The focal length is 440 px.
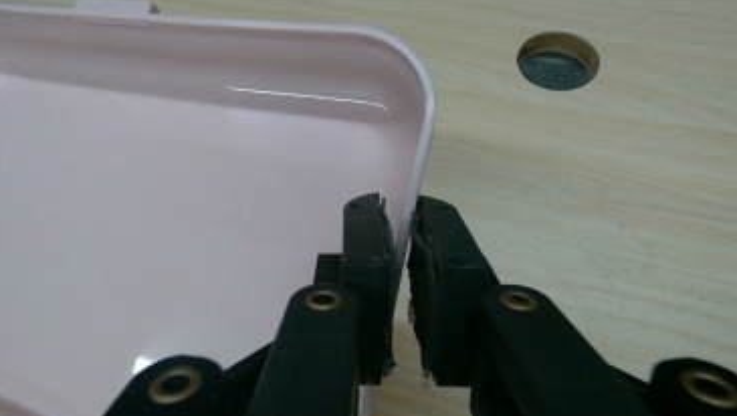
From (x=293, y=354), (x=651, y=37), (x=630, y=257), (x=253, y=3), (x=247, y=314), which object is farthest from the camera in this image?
(x=253, y=3)

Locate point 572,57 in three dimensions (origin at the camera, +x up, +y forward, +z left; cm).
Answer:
(10.1, 29.4, -13.6)

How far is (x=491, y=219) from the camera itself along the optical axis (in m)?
0.243

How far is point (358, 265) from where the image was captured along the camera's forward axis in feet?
0.257

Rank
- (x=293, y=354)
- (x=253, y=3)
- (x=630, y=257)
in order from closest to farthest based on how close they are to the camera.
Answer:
(x=293, y=354) → (x=630, y=257) → (x=253, y=3)

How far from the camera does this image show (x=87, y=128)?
0.206m

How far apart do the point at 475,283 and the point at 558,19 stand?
0.287 meters

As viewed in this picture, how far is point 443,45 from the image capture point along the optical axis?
0.301 meters

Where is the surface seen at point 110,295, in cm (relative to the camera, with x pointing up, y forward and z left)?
(-3.7, 18.4, 11.0)

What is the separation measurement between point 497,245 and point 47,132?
0.235 meters

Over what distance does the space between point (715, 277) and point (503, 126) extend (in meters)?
0.131

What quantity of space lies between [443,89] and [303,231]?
15.9cm

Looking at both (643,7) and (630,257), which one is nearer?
(630,257)

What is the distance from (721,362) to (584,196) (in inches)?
3.76

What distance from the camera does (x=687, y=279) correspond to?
21.7 cm

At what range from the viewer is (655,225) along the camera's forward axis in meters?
0.230

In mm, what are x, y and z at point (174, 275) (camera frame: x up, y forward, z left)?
(-28, 180, 81)

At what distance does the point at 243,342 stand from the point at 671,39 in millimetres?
309

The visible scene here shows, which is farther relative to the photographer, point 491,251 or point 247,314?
point 491,251

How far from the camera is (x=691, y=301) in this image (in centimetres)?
21.3

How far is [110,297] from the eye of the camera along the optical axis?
184mm

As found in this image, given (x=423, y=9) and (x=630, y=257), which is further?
(x=423, y=9)

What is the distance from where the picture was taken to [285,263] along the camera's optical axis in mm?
172
